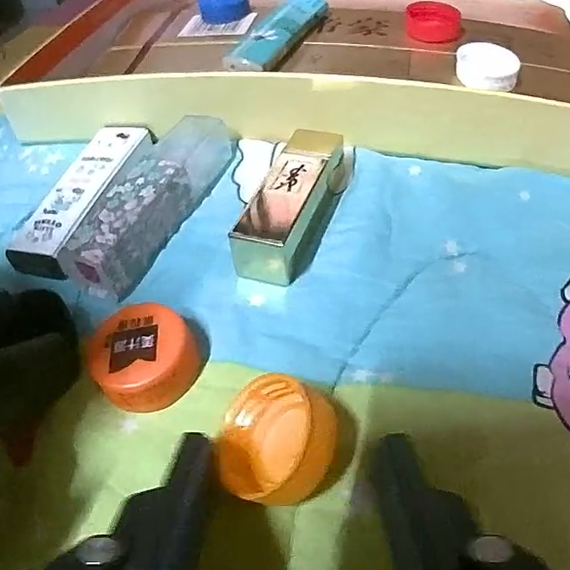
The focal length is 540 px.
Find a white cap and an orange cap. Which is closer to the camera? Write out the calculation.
White cap: at (484, 65), depth ~ 21.8 cm
Orange cap: at (143, 355), depth ~ 13.7 cm
Depths: 13.7 < 21.8
Answer: orange cap
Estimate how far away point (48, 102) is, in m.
0.21
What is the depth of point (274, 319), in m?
0.16
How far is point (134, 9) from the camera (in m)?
0.31
